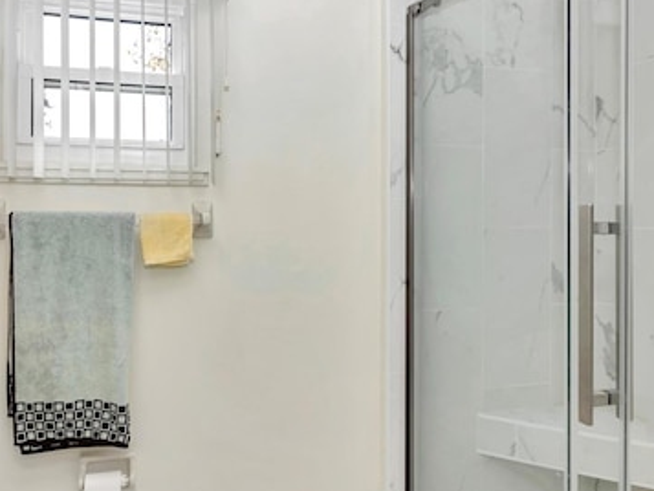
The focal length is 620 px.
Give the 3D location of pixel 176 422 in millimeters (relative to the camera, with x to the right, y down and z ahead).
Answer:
(-444, 518, 1794)

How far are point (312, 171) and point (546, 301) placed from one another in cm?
81

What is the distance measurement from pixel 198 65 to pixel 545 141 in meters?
0.98

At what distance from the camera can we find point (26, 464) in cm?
166

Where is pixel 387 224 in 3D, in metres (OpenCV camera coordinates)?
(0.19, -0.07, 1.94)

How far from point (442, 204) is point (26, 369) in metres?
1.23

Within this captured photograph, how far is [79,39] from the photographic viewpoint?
1.68m

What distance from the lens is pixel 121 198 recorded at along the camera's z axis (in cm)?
172

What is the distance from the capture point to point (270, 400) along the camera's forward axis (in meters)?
1.89

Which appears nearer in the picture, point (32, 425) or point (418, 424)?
point (32, 425)

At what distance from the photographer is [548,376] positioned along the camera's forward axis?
4.68 ft

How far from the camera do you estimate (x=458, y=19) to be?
1706 millimetres

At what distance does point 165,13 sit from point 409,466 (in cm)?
155

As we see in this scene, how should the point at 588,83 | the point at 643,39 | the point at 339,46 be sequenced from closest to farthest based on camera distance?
the point at 588,83 < the point at 643,39 < the point at 339,46

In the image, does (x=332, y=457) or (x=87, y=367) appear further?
(x=332, y=457)

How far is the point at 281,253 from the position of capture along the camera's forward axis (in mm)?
1884

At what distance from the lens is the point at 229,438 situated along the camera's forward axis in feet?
6.07

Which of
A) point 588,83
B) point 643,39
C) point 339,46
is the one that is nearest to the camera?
point 588,83

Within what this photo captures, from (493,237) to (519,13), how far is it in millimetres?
546

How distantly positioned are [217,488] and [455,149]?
3.98 ft

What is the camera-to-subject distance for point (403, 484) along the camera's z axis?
1972 mm

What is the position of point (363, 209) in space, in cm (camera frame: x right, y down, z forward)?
(11, -11, 198)

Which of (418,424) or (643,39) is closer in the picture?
(643,39)
